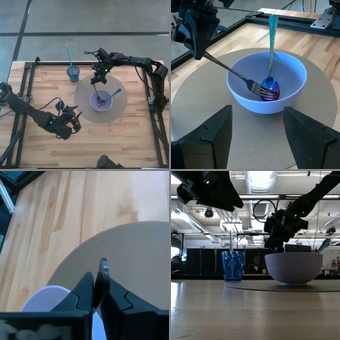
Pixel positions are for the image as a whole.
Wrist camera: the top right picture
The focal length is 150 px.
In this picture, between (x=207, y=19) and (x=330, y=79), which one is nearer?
(x=207, y=19)

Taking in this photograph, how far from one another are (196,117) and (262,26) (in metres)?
0.47

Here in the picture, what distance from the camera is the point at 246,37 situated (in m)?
0.57

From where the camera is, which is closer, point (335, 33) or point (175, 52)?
point (335, 33)

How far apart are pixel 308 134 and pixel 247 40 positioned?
0.52 m

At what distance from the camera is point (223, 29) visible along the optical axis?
596 millimetres

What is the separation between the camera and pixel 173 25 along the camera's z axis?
291.3 centimetres

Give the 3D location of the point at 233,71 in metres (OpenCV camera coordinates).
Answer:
(-0.046, -0.026, 0.306)

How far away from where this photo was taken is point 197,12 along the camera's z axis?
0.26 meters

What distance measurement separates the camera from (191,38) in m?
0.27

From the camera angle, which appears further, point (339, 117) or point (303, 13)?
point (303, 13)

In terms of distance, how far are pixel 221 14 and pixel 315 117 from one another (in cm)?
356.5

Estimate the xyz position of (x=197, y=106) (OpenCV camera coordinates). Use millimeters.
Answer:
(-137, 51, 346)

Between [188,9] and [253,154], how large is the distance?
270 mm

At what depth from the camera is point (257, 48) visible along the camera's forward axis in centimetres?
50.7

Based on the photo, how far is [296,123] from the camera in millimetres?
85

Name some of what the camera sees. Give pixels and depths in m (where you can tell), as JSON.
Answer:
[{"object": "iridescent spoon", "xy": [271, 51]}, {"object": "iridescent fork", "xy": [254, 86], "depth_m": 0.303}]

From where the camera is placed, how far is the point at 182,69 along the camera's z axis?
464 mm
